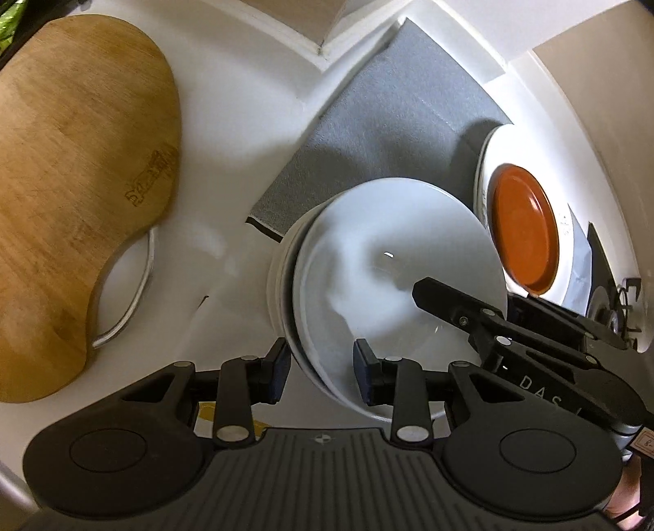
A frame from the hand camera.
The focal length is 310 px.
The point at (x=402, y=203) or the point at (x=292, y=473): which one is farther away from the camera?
When the point at (x=402, y=203) and the point at (x=292, y=473) are compared by camera distance, the farther is the point at (x=402, y=203).

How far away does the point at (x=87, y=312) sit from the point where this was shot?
The estimated depth of the point at (x=87, y=312) from the camera is 16.0 centimetres.

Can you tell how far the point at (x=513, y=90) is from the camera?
The distance between the lens and the point at (x=513, y=90) is 34.4 centimetres.

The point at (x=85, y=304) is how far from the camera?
The z-distance from the camera to the point at (x=85, y=304) is 15.8 centimetres.

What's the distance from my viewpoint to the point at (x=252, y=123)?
The camera depth at the point at (x=252, y=123) is 21.0 centimetres.

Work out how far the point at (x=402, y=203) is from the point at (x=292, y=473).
The distance separating the point at (x=402, y=203) and the point at (x=292, y=473) is roughly 13.0 centimetres.

